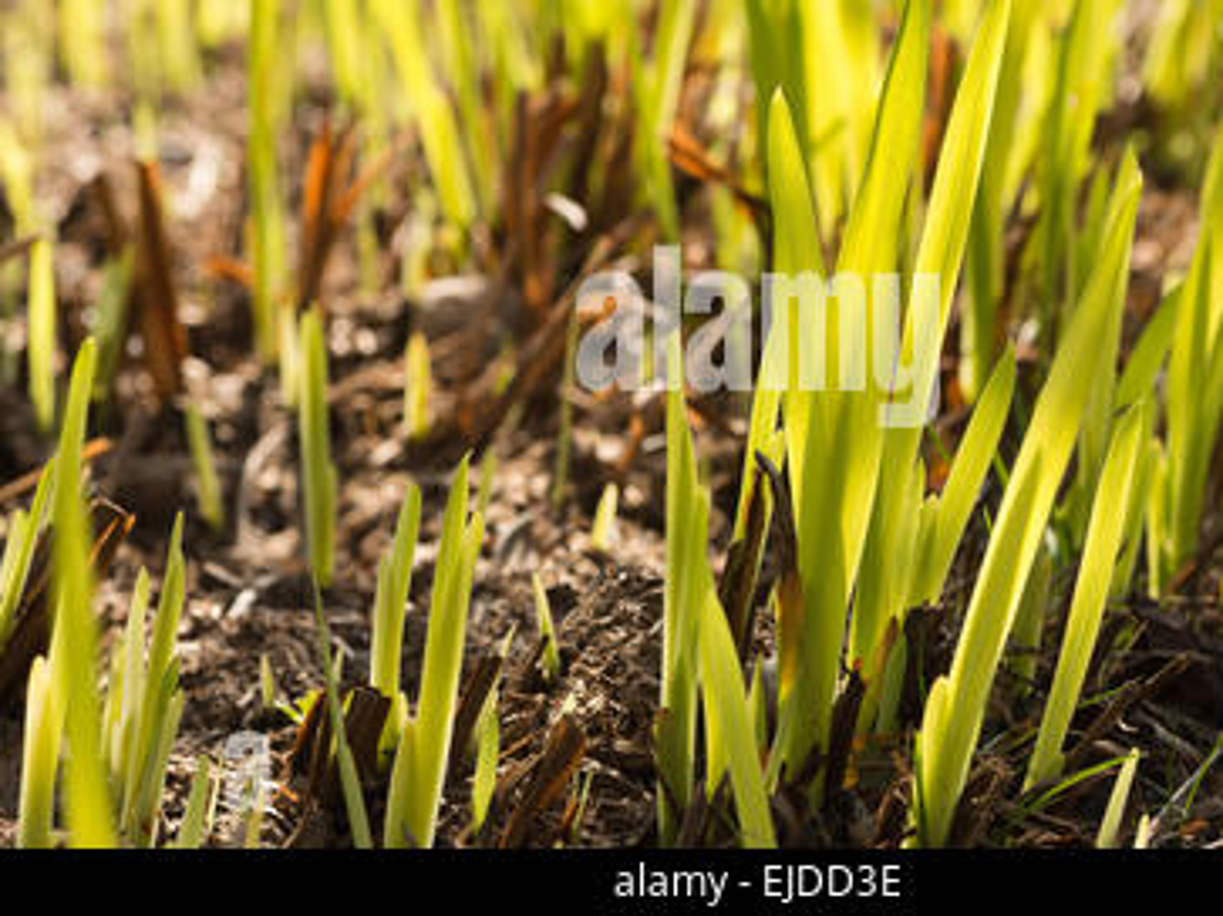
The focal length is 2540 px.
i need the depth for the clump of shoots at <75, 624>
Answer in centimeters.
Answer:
about 64.9 cm
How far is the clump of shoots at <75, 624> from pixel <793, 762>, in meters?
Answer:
about 0.246 m
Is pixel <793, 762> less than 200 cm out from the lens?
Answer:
yes
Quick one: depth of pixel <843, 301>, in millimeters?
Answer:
about 739 mm
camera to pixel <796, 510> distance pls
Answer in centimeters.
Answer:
about 77.4 cm
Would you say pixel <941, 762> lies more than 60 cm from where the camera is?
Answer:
yes
